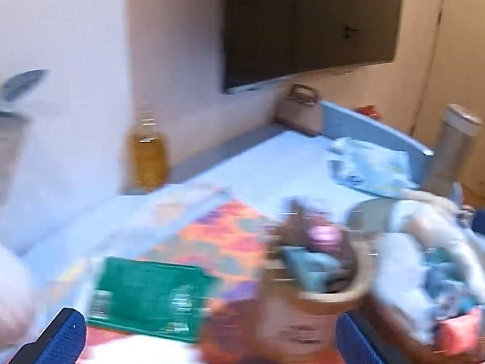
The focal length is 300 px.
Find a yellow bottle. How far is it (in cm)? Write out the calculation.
Position in the image: (150, 154)
Opposite edges: (131, 151), (165, 148)
Apparent size = √((165 - 131)² + (151 - 148)²) = 34 px
True size ≈ 5.3 cm
Distance = focal length · true size / apparent size = 300 · 5.3 / 34 = 46.8 cm
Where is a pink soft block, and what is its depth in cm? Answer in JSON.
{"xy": [457, 336], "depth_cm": 19.8}
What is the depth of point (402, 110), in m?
1.58
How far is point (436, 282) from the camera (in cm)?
24.5
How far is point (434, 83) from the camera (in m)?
1.79
